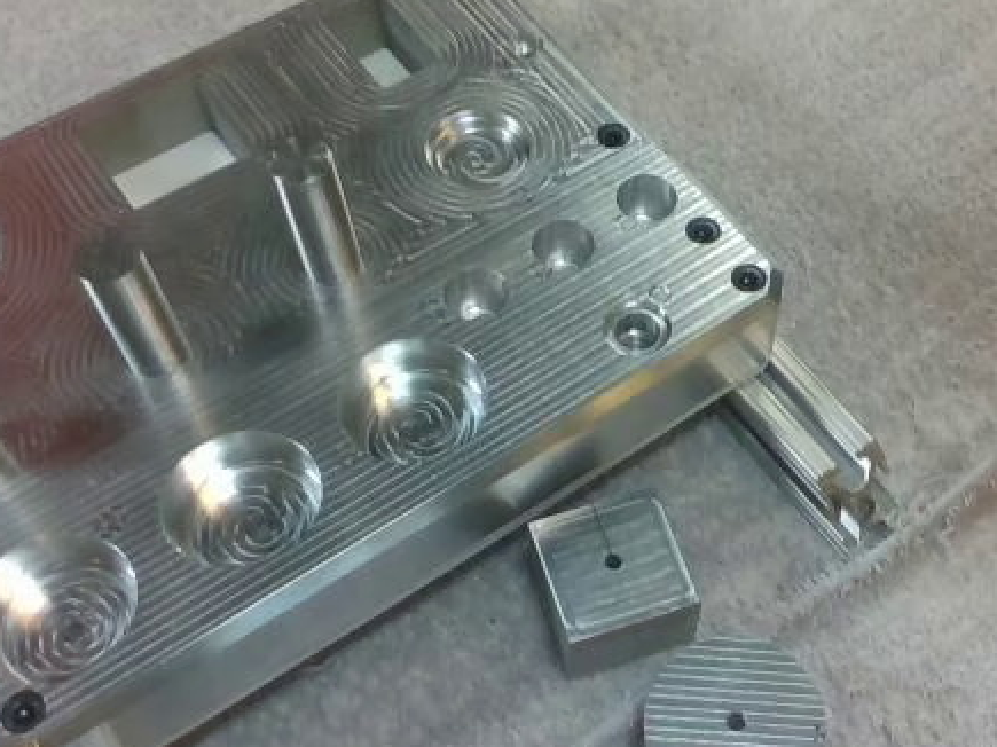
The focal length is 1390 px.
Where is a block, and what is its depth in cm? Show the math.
Pixel: (613, 583)
Endpoints: (588, 506), (638, 658)
Size in pixels = sqrt((638 - 588)**2 + (658 - 506)**2) = 160 px
Real size ~ 4.6 cm
Depth = focal length * real size / size in pixels = 1390 * 4.6 / 160 = 40.0 cm
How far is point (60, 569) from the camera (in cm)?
35.7
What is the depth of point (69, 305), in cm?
39.6
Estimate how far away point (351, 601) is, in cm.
37.7
